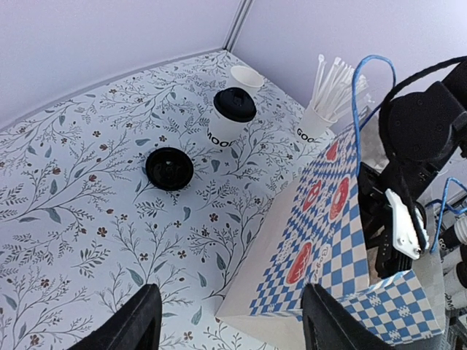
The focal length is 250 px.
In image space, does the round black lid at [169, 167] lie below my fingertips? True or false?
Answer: False.
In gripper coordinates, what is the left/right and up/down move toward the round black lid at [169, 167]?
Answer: Left 119 mm; down 105 mm.
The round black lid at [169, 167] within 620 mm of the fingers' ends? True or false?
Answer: True.
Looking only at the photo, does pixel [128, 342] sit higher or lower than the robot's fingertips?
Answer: Lower.
